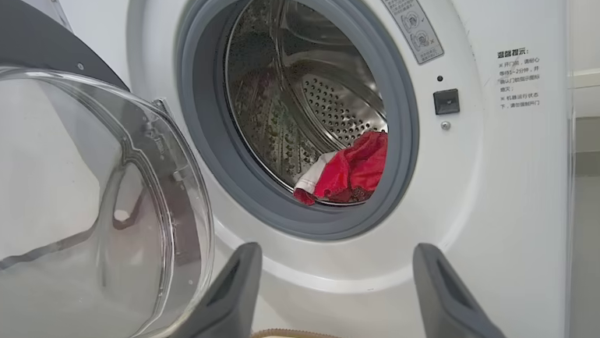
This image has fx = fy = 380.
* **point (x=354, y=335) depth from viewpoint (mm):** 531
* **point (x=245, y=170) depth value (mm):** 560
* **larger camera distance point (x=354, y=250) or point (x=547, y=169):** point (x=354, y=250)
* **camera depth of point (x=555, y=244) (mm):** 318
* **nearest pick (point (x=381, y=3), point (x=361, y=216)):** point (x=381, y=3)
